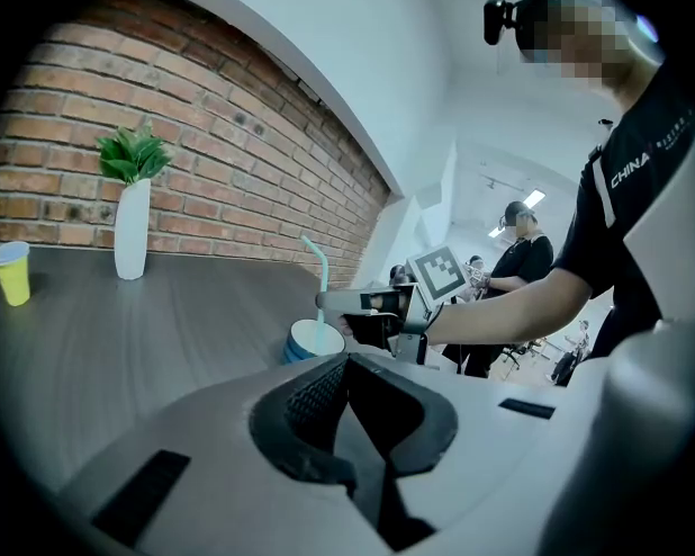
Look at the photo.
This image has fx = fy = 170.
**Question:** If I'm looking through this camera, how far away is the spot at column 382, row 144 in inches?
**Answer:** 28 inches

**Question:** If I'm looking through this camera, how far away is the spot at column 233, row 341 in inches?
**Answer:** 10 inches

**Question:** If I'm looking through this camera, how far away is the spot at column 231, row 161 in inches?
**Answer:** 15 inches

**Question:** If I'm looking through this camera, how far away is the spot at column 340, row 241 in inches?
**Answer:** 41 inches

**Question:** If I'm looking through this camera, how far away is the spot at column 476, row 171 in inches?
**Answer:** 94 inches

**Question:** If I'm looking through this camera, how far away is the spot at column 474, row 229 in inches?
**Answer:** 170 inches

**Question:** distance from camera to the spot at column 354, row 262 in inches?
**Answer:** 52 inches

